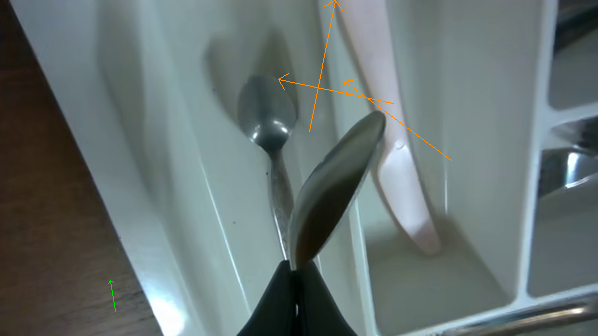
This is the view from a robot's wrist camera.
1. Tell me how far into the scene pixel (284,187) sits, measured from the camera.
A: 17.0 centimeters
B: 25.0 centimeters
A
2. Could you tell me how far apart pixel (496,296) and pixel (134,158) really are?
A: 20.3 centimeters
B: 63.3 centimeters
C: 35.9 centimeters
A
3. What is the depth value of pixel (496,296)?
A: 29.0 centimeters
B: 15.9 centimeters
B
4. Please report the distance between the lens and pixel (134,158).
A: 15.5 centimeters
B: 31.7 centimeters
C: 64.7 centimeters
A
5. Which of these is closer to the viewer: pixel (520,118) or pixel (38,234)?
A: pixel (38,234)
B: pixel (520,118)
B
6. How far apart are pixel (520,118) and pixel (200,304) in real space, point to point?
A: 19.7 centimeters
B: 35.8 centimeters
A
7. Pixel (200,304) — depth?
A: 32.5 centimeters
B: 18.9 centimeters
B
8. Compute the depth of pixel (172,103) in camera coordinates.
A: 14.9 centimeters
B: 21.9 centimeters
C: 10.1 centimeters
A
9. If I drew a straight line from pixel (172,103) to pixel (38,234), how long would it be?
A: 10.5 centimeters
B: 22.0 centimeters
A
